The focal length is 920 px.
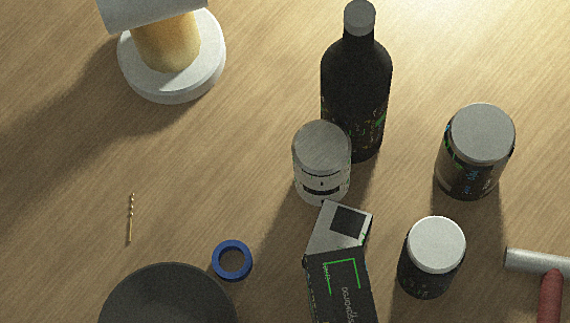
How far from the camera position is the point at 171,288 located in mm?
1076

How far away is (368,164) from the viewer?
1.13 m

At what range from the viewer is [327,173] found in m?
1.00

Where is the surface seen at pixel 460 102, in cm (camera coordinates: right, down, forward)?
(21.7, -7.3, 115.0)

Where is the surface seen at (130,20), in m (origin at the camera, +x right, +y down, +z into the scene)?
(-0.166, -0.151, 0.982)

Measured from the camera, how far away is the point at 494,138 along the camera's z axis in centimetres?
99.0

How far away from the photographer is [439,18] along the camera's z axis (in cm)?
119.2

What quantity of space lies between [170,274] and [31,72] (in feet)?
1.11

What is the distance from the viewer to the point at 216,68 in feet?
3.76

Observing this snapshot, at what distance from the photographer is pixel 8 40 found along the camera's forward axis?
121.0 cm

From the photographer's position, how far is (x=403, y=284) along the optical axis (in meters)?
1.05

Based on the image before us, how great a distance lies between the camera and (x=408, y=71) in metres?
1.17

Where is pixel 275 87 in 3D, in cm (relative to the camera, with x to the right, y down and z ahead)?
(-1.3, -9.4, 116.9)
